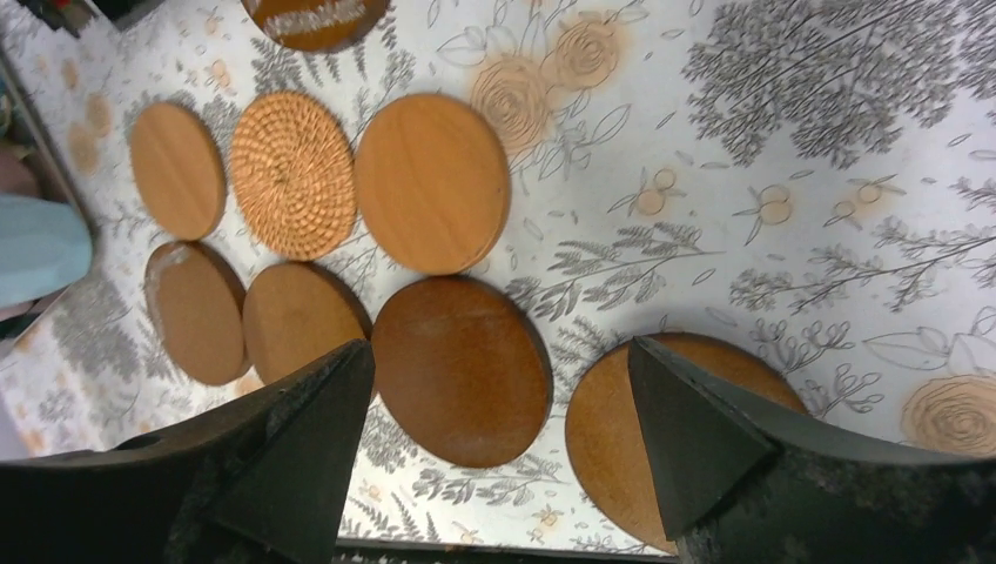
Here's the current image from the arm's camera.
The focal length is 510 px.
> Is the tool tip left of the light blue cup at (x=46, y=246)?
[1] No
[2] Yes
1
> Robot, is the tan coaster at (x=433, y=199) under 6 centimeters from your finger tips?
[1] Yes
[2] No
2
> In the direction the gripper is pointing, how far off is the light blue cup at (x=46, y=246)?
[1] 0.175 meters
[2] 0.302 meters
1
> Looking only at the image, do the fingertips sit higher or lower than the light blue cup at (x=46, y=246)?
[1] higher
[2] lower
2
